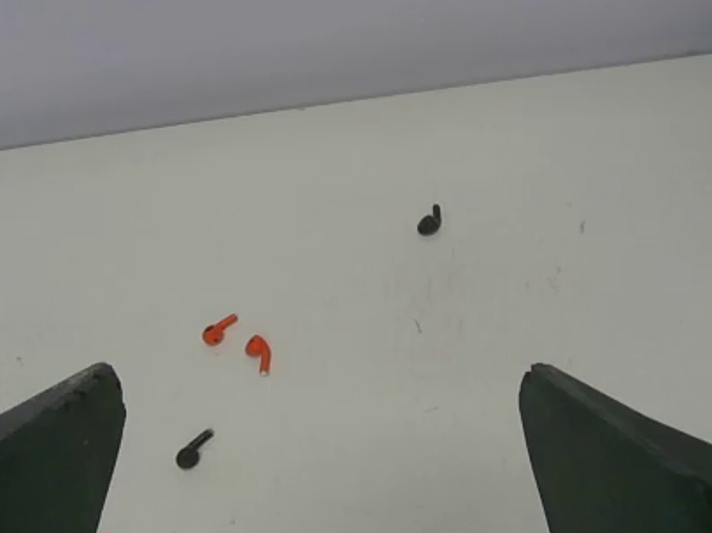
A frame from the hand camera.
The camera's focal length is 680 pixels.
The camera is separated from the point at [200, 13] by 25.2 inches.
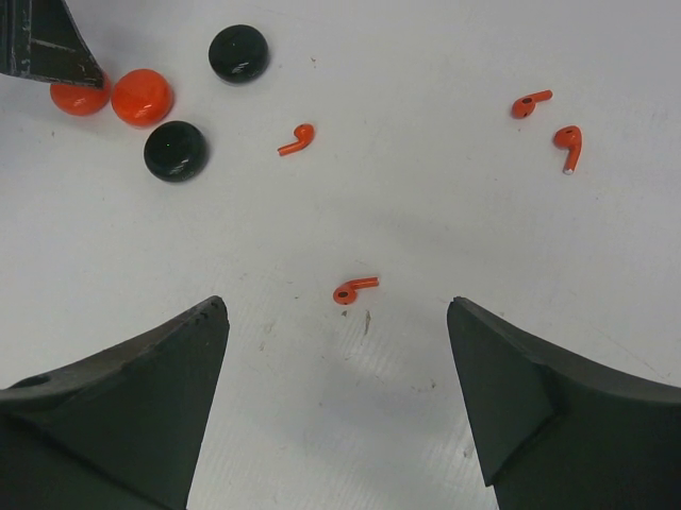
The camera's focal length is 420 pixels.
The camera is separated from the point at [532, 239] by 10.6 inches.
